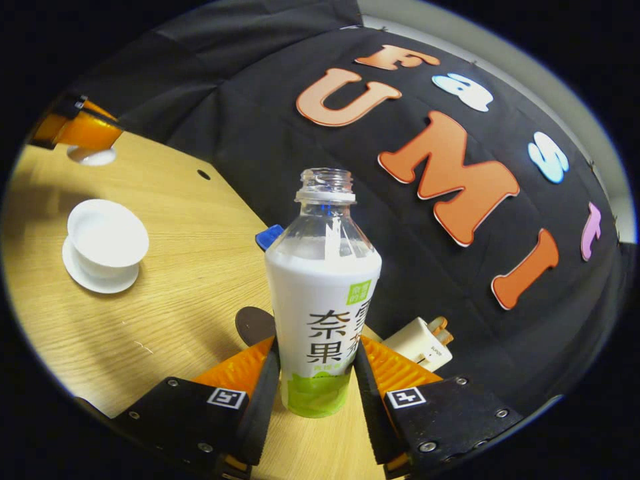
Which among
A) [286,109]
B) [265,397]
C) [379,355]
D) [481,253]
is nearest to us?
[265,397]

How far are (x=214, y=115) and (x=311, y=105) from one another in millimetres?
293

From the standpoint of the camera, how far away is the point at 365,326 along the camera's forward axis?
525 millimetres

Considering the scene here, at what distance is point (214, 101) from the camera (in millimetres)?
451

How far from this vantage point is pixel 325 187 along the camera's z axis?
9.9cm

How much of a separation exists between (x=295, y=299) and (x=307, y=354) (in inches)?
1.65

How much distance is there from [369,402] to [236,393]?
0.200ft

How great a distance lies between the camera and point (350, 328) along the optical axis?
0.328 ft

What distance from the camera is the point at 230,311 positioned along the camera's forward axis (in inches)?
9.58

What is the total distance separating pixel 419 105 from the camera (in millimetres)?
441

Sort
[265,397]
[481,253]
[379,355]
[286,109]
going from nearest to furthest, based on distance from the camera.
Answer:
[265,397] → [379,355] → [481,253] → [286,109]

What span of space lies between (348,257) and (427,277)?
1.514 feet

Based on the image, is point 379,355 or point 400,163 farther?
point 400,163

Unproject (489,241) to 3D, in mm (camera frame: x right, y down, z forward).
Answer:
(422, -1, 409)

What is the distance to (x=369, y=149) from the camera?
0.490 m

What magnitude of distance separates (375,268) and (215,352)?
0.198 m

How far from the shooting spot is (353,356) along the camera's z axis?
114mm

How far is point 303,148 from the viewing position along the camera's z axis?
1.741ft

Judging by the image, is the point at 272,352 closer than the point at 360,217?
Yes

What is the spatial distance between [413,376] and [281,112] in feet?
2.278

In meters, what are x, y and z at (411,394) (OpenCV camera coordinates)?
(0.039, 0.072, 0.060)

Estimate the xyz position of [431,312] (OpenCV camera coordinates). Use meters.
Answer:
(0.287, 0.208, 0.466)

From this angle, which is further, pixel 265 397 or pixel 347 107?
pixel 347 107
